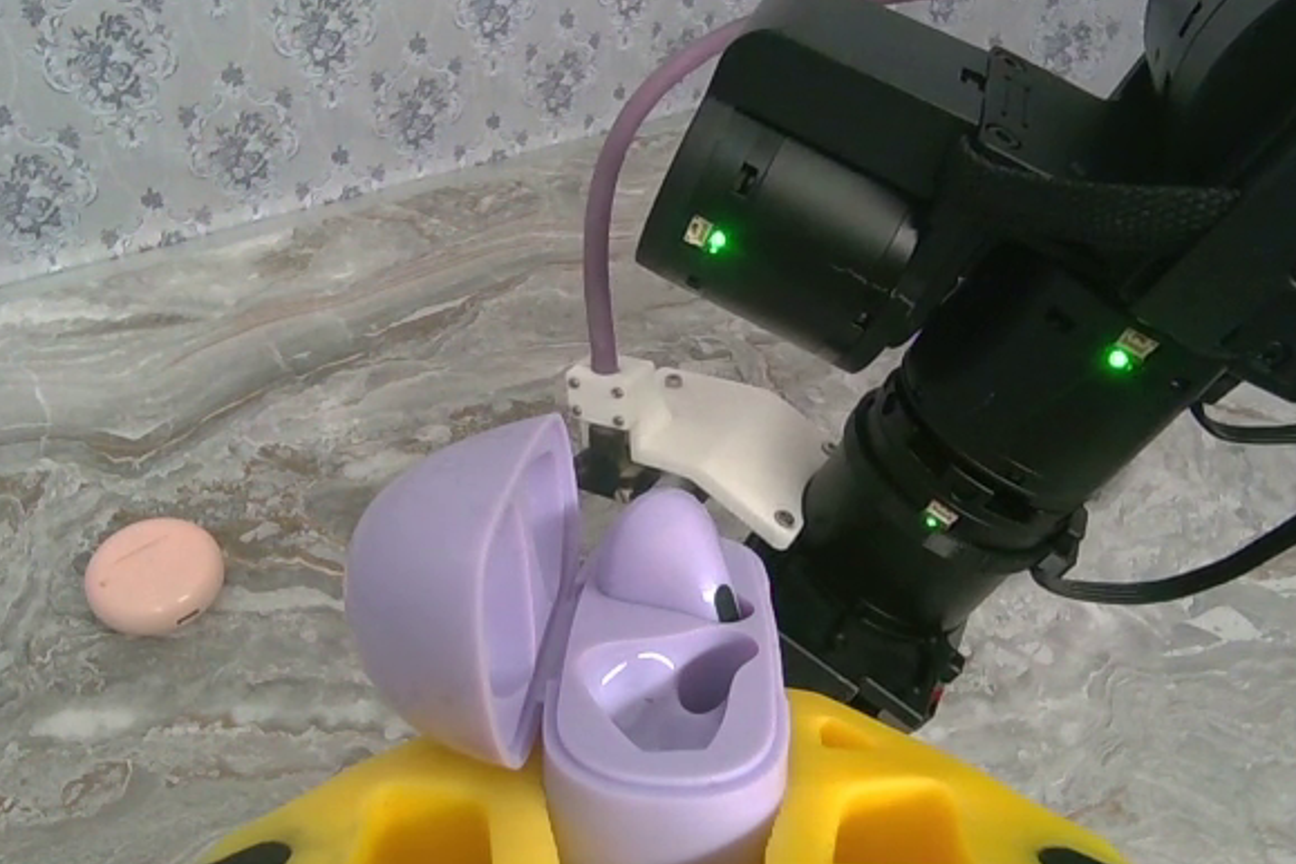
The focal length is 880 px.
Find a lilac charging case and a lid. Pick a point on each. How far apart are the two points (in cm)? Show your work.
Lilac charging case: pixel (498, 641), depth ≈ 7.2 cm
Lid: pixel (464, 551), depth ≈ 7.2 cm
Gap in the image plane ≈ 0.8 cm
Depth gap = 7.2 - 7.2 = 0.0 cm
Straight-line distance = √(gap in the image plane² + depth gap²) = √(0.8² + 0.0²) = 0.8 cm
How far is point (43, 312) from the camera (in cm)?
45.3
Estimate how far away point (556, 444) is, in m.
0.096
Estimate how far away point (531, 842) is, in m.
0.065
